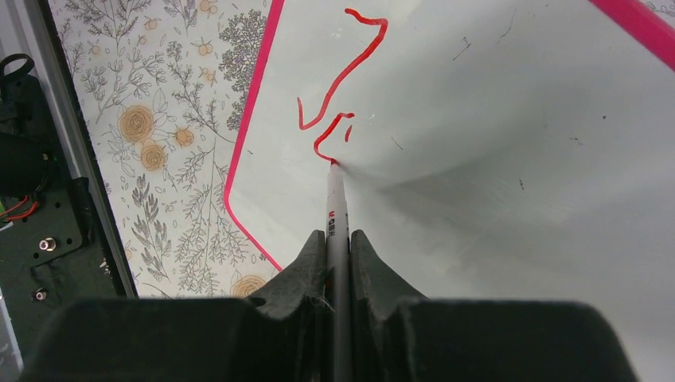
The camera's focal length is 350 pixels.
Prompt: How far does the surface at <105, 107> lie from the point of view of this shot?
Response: 36.3 centimeters, roughly.

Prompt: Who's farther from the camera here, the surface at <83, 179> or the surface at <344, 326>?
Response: the surface at <83, 179>

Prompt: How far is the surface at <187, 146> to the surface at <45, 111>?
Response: About 16.4 centimeters, straight-line.

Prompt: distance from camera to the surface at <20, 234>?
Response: Looks like 35.7 centimeters.

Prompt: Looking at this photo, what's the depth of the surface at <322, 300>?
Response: Maybe 9.5 centimeters.

